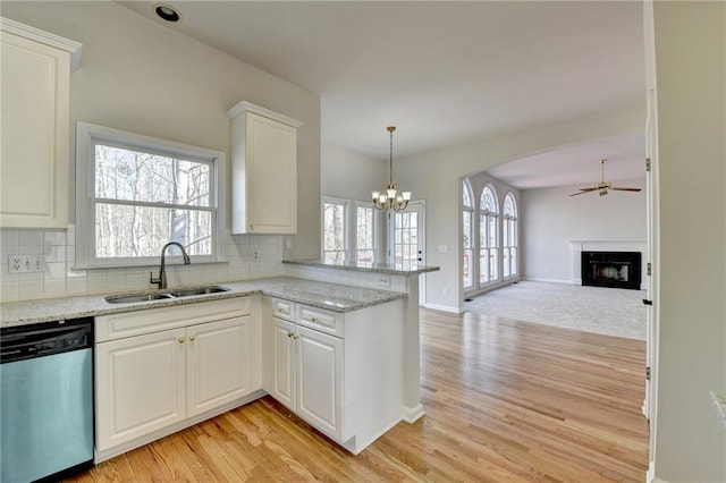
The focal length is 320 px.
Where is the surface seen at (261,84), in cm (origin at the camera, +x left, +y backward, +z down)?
(103, -322, -160)

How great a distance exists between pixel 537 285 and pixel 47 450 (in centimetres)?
978

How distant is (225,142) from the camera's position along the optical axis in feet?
9.59

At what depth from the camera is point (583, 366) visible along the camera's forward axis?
10.7 ft

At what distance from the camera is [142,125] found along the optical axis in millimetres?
2455

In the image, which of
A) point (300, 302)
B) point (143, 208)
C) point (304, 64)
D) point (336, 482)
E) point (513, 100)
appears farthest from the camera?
point (513, 100)

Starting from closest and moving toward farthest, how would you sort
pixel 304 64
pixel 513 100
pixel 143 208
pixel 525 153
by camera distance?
pixel 143 208, pixel 304 64, pixel 513 100, pixel 525 153

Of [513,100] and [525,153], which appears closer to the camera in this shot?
[513,100]

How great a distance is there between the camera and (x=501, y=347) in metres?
3.85

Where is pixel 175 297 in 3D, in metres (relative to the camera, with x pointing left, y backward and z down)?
(1.35, -2.27, 0.40)

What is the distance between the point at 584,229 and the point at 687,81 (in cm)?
897

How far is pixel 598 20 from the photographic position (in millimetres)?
2457

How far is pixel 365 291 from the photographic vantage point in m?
2.34

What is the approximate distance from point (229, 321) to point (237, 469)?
0.93 meters

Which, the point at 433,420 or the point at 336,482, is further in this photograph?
the point at 433,420

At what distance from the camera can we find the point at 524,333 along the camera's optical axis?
14.4ft

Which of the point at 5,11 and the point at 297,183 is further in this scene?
the point at 297,183

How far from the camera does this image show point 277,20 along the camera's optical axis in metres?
2.49

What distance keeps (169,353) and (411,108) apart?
367 centimetres

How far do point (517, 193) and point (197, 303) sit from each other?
992 cm

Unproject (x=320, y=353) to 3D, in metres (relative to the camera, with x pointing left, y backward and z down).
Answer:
(0.27, -2.03, 0.72)

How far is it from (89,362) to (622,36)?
176 inches

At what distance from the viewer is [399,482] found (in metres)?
1.72
